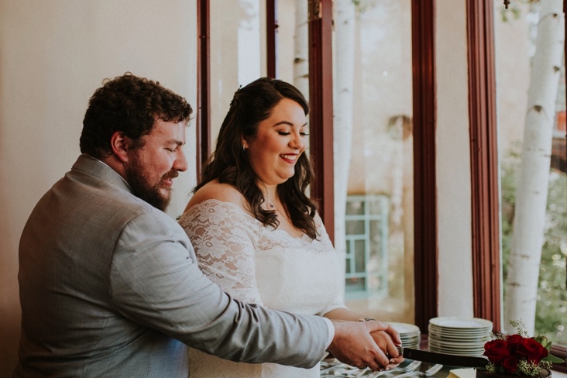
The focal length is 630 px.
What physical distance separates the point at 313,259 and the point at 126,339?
0.63 m

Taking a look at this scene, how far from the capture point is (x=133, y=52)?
2.57 metres

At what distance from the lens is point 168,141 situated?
163cm

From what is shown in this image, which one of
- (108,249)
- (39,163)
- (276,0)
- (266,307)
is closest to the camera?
(108,249)

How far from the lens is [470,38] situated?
8.35ft

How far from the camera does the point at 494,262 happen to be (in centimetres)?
252

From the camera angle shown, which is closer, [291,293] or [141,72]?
[291,293]

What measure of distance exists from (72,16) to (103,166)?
1218 millimetres

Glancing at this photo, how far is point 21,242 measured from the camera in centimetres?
153

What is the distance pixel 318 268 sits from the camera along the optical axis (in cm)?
185

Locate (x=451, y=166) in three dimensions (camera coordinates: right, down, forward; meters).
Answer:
(0.69, -0.09, 2.59)

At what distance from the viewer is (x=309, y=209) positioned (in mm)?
2053

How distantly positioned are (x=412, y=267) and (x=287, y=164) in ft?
4.42

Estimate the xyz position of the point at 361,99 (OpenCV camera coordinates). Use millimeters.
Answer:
(428, -492, 3472)

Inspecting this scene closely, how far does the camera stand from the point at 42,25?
244cm

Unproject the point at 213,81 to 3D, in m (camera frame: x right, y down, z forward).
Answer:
(-0.35, -0.54, 3.14)

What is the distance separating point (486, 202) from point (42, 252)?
69.5 inches

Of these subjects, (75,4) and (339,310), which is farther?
(75,4)

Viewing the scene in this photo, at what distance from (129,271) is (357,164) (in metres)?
2.32

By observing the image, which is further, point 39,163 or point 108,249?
point 39,163

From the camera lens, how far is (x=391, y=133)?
3293 millimetres

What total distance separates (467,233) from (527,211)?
0.86 feet

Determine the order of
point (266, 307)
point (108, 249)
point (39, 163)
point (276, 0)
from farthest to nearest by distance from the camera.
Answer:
point (276, 0) > point (39, 163) > point (266, 307) > point (108, 249)
